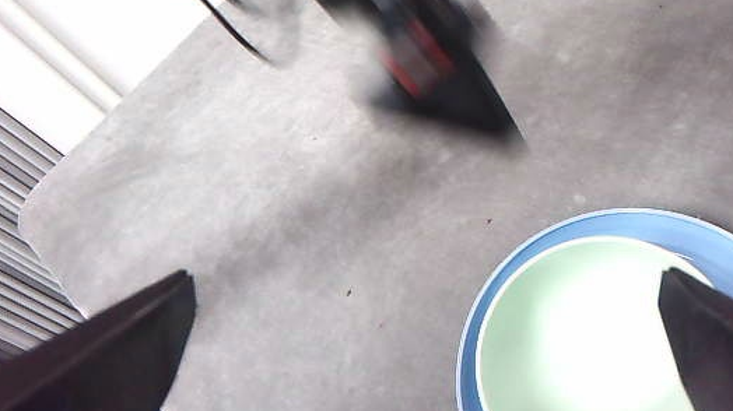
To line the gripper up with the bowl located at (592, 364), it needs to move 10.0cm right.
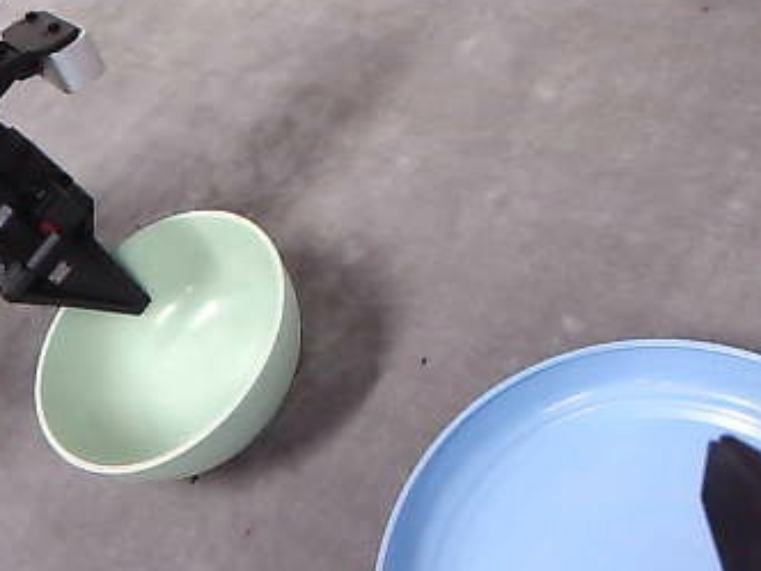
To line the gripper up with the bowl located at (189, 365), it needs to move 6.8cm left.
